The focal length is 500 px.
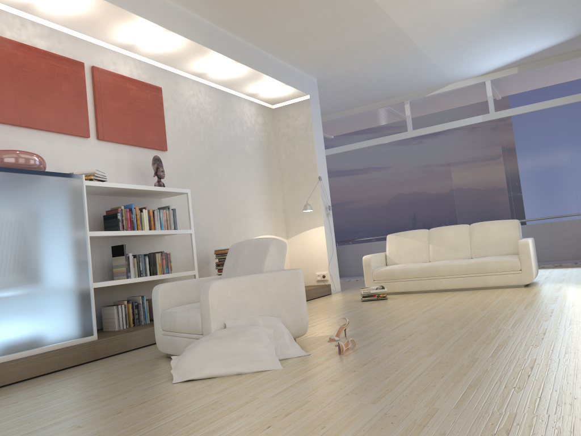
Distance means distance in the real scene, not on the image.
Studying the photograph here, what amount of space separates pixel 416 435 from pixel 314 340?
7.14ft

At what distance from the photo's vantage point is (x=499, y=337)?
3.35 metres

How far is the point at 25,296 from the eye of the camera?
371 cm

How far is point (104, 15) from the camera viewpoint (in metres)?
4.97

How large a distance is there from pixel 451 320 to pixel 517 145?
589cm

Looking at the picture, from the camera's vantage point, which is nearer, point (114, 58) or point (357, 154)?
point (114, 58)

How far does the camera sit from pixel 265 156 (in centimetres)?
813

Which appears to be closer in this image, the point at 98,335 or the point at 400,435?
the point at 400,435

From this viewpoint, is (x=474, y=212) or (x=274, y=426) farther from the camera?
(x=474, y=212)

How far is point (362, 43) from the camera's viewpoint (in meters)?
7.21

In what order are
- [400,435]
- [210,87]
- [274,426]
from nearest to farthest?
[400,435] → [274,426] → [210,87]

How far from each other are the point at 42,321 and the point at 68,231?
2.40ft

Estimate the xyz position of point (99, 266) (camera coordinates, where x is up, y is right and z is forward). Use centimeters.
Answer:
(-49, -194, 511)

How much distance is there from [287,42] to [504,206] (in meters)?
4.99

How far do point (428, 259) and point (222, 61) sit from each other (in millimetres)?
3911

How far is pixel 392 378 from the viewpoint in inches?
103

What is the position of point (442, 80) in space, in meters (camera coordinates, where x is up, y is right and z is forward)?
(2.54, 2.80, 9.28)

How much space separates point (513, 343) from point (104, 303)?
151 inches

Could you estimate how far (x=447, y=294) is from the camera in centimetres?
615

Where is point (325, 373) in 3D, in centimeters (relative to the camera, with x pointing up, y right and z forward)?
(-89, 20, 287)

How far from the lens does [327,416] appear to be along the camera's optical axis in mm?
2120

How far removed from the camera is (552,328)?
3.45 metres

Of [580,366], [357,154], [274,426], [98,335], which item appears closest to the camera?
[274,426]
